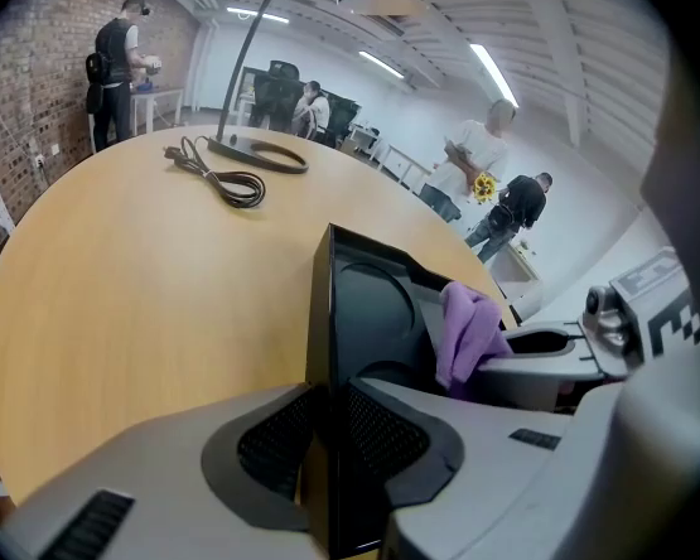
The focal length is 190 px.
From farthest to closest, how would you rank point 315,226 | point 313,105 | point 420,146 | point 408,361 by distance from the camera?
point 420,146 > point 313,105 > point 315,226 > point 408,361

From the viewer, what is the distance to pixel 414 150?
3.43m

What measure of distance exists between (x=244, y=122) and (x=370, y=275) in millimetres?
2491

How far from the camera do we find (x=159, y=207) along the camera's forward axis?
0.470ft

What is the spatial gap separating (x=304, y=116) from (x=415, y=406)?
7.299ft

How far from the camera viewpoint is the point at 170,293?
0.352 feet

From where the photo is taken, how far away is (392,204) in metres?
0.44

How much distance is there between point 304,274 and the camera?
0.585 feet

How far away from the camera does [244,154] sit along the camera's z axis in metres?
0.27

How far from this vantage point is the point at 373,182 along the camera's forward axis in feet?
1.66

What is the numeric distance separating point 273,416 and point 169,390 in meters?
0.07

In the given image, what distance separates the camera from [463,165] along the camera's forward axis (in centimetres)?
111.9

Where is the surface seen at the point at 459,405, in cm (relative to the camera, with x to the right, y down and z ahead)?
(4.9, 5.4, 7.0)

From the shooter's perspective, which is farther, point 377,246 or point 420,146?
point 420,146

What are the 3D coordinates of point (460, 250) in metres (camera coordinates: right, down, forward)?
(0.297, -0.079, 0.479)

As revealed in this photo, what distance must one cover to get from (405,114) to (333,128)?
238.3 centimetres

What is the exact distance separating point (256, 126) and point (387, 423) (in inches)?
87.16

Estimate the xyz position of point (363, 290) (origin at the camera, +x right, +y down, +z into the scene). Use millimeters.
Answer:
(12, 9, 162)

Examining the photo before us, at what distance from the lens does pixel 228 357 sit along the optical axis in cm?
10.4

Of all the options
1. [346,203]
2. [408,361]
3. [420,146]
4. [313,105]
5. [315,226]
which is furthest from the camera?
[420,146]

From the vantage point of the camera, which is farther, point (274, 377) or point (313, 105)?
point (313, 105)

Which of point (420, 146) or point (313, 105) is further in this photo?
point (420, 146)
